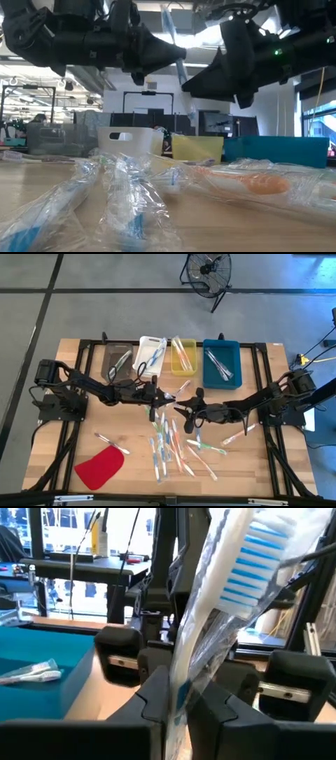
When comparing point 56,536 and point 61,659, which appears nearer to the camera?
point 61,659

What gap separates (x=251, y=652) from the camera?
1.939 feet

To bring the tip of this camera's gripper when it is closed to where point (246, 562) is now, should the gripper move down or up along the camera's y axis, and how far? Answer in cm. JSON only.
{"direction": "up", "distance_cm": 4.2}

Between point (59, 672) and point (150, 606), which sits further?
point (150, 606)

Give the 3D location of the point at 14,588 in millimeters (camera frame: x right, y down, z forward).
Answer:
(-1715, -515, 2418)

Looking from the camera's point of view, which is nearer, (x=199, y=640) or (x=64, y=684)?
(x=199, y=640)

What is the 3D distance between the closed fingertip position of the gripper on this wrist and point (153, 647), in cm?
9.1

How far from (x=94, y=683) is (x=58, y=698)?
12.9cm

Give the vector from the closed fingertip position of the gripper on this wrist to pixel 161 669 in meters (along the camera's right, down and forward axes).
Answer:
(-0.006, -0.005, -0.009)

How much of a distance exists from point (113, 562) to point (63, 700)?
87.8 centimetres

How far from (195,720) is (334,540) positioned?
0.562 metres

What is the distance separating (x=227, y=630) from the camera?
7.8 cm

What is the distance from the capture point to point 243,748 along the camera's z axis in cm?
4.7

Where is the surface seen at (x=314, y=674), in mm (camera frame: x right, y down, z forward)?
(99, 27, 158)

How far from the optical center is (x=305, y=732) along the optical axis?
0.036m

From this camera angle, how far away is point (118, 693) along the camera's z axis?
393 mm

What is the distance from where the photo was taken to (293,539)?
0.069 metres

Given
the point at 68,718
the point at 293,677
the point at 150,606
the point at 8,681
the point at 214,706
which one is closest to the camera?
the point at 214,706

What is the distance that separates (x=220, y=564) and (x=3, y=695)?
12.20 inches

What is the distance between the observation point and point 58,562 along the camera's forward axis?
33.74 inches

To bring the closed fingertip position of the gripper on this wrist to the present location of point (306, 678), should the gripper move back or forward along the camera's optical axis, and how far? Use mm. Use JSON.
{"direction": "forward", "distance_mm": 57}

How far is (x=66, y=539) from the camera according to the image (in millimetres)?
2683

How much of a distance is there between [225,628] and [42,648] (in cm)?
45.7

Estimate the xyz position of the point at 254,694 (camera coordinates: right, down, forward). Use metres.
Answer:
(0.062, 0.044, 0.167)

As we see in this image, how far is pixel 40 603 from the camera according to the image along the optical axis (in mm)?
1915

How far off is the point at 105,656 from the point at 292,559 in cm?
17.5

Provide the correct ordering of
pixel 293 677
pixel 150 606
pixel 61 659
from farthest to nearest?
pixel 150 606, pixel 61 659, pixel 293 677
